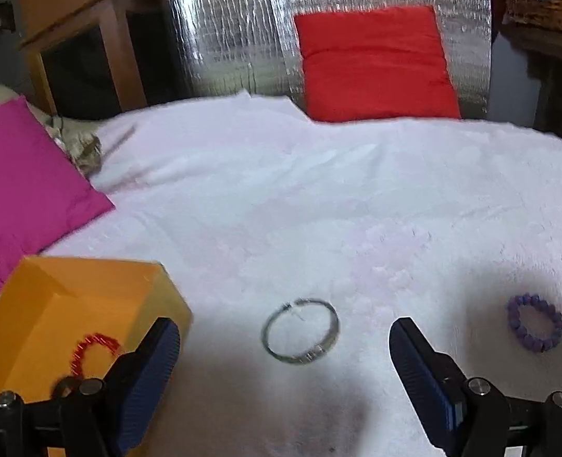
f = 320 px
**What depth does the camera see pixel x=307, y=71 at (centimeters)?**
Pixel x=307, y=71 sits about 76.9 centimeters away.

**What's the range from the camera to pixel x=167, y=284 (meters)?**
0.217 meters, roughly.

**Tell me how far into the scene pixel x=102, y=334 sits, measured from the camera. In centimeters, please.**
23.7 centimeters or so.

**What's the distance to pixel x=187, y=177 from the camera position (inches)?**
The camera is 20.9 inches from pixel x=187, y=177.

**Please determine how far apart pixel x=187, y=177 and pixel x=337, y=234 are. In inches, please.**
roughly 12.5 inches

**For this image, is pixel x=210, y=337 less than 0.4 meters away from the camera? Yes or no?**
Yes.

